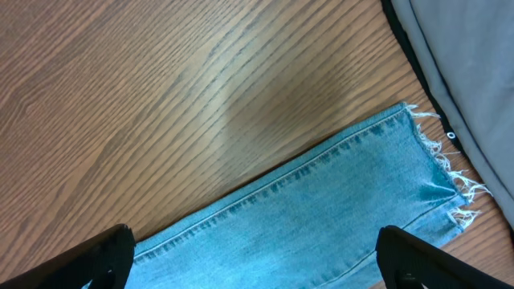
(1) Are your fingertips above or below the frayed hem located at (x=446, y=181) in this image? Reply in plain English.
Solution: In the image, the fingertips are below the frayed hem located at (x=446, y=181).
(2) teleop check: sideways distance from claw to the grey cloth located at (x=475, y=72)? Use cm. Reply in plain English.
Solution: The lateral offset of the grey cloth located at (x=475, y=72) from the gripper fingertips is 20.1 centimetres right.
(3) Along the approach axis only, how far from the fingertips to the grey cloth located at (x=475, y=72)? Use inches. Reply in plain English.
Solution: Measured along the approach axis, the fingertips are short of the grey cloth located at (x=475, y=72) by 6.8 inches.
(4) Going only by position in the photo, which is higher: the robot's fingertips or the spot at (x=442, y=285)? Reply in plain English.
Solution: In the photo, the robot's fingertips appear higher than the spot at (x=442, y=285).
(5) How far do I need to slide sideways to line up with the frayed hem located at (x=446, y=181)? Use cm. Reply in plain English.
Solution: The TCP must translate sideways to align with the frayed hem located at (x=446, y=181), by 20.2 centimetres right.
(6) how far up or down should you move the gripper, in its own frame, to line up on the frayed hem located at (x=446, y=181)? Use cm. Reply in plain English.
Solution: For the arm to point straight at the frayed hem located at (x=446, y=181), its up/down shift in the gripper frame is 7.9 centimetres down.
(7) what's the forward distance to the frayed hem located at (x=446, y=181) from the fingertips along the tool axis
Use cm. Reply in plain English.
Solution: Projected onto the approach axis, the distance from the fingertips to the frayed hem located at (x=446, y=181) comes to 16.3 centimetres.
